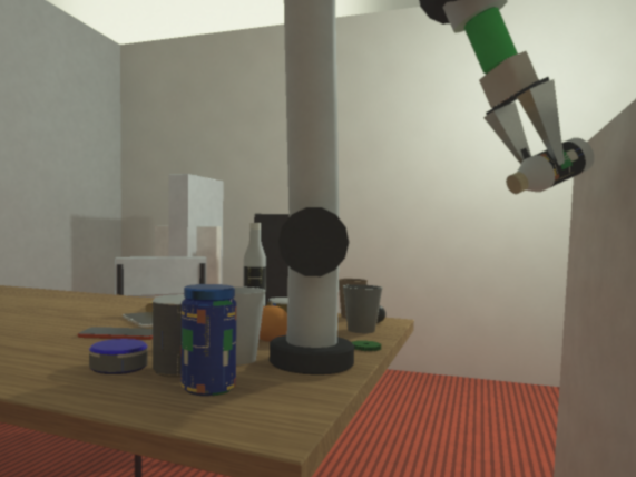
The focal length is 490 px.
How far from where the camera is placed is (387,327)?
1.118 m

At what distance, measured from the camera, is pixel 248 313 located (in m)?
0.750

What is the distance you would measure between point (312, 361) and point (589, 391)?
0.484 metres

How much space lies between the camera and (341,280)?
3.963 feet

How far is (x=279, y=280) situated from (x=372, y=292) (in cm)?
188.0

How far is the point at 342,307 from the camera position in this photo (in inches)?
47.84

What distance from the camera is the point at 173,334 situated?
668 mm

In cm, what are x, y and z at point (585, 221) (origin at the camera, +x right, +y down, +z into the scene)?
(49.5, -2.9, 98.4)

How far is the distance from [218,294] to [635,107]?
0.597m

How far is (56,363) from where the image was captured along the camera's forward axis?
713 mm

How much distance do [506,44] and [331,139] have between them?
0.276 metres

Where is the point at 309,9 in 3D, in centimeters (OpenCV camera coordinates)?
(-1.5, -32.8, 73.7)

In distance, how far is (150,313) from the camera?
1.136m

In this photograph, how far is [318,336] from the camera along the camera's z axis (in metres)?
0.743

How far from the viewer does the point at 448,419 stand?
8.655 ft

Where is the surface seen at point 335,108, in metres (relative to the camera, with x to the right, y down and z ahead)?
(0.025, -0.194, 0.764)

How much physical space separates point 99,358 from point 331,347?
0.341 meters
